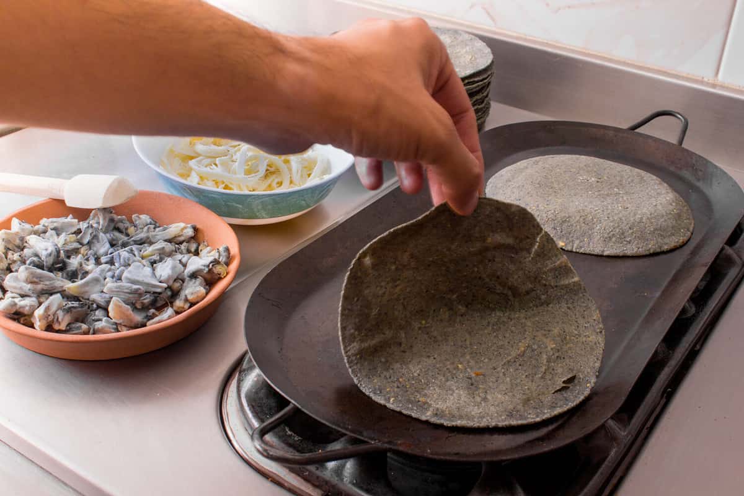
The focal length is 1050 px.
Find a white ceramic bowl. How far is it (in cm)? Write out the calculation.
Location: (246, 200)
Edges: (141, 157), (327, 196)
Span in the image = √((327 - 141)² + (196 - 157)²) = 190 px
Actual span ≈ 13.3 cm
Depth = focal length × actual span / span in the image = 1050 × 13.3 / 190 = 73.5 cm
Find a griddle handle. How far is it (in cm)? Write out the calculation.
Location: (302, 457)
Edges: (250, 436), (383, 451)
Span in the image = √((383 - 250)² + (451 - 436)²) = 134 px
Actual span ≈ 6.9 cm
Depth = focal length × actual span / span in the image = 1050 × 6.9 / 134 = 54.1 cm
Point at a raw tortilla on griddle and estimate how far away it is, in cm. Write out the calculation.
Location: (471, 319)
Edges: (341, 297), (602, 346)
Span in the image = √((602 - 341)² + (346 - 297)²) = 266 px
Actual span ≈ 15.9 cm
Depth = focal length × actual span / span in the image = 1050 × 15.9 / 266 = 62.8 cm
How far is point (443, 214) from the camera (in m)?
0.63
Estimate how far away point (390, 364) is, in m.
0.61
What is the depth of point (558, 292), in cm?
65.1
